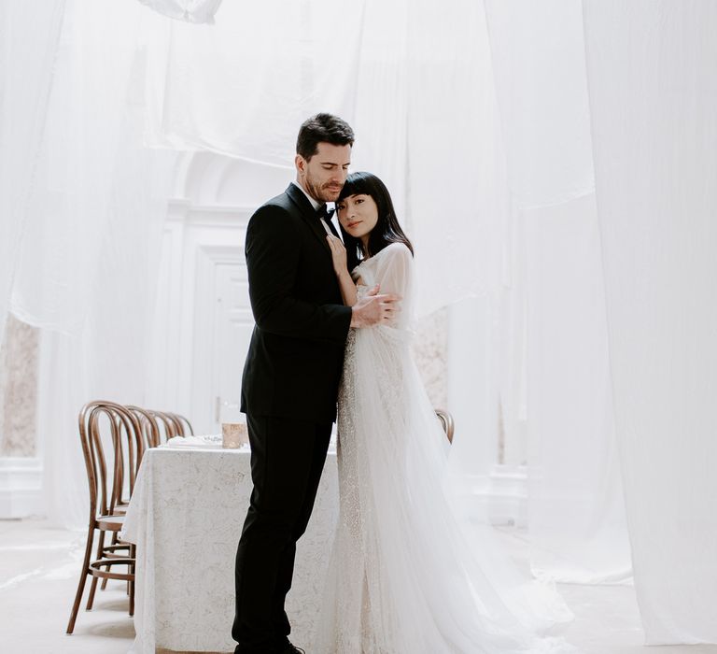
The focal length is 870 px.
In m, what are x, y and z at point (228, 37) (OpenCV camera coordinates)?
(-0.62, -1.37, 4.14)

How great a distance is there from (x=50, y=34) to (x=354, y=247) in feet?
3.70

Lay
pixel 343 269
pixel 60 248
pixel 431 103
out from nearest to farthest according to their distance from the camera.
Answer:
pixel 343 269
pixel 431 103
pixel 60 248

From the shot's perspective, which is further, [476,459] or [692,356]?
[476,459]

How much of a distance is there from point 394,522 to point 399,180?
177 cm

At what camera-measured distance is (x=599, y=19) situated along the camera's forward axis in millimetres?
3037

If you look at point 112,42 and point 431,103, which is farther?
point 112,42

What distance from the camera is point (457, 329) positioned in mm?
6918

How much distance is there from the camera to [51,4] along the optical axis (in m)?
2.59

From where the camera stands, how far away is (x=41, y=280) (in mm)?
4477

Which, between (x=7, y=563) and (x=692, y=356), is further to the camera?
(x=7, y=563)

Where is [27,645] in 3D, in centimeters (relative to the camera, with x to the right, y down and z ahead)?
(-118, 114, 312)

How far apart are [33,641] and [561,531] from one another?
277cm

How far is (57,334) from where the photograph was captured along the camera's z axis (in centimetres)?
659

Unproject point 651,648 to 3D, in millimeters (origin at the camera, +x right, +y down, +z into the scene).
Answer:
(1036, 1138, 3096)

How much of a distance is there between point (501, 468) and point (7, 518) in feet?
12.7

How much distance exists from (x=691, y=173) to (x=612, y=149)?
11.0 inches

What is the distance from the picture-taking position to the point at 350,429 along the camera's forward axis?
2684mm

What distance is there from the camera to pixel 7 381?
280 inches

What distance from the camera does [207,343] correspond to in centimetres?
730

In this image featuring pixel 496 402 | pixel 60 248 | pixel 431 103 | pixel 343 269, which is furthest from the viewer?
pixel 496 402

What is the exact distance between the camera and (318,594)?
9.53 feet

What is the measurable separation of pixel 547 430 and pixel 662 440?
176cm
